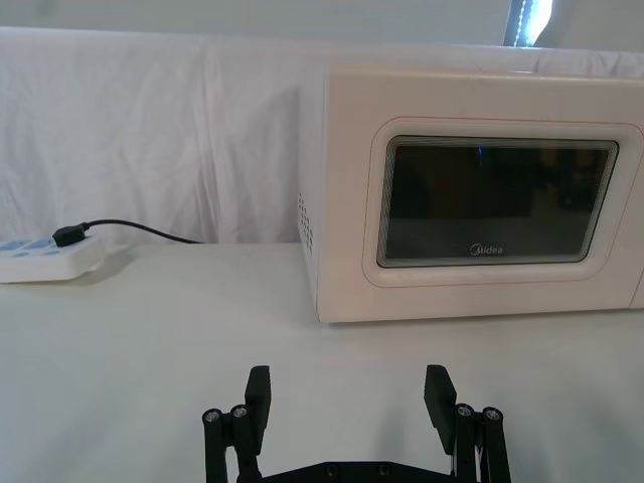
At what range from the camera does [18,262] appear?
476 mm

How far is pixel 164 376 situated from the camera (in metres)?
0.341

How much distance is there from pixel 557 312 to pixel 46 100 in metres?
0.742

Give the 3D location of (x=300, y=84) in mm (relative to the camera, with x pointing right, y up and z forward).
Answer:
(-38, 241, 608)

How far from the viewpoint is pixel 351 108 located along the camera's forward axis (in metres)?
0.314

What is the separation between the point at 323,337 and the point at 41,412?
0.781 ft

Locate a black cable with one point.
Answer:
(132, 223)

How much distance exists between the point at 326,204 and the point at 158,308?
23.5 centimetres

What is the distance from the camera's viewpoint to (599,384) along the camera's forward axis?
0.341 meters

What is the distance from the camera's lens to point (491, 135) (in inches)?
13.48

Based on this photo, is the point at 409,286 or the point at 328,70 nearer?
the point at 328,70

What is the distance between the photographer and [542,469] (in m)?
0.265

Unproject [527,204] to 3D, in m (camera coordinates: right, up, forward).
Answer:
(0.194, 0.036, 0.381)

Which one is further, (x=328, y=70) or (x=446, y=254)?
(x=446, y=254)

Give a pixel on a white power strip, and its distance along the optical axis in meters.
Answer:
(45, 259), 0.475 meters

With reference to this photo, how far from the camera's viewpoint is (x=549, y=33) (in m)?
0.842

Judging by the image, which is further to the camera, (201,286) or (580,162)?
(201,286)

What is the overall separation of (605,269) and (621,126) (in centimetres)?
14.8

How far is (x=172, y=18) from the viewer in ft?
2.445
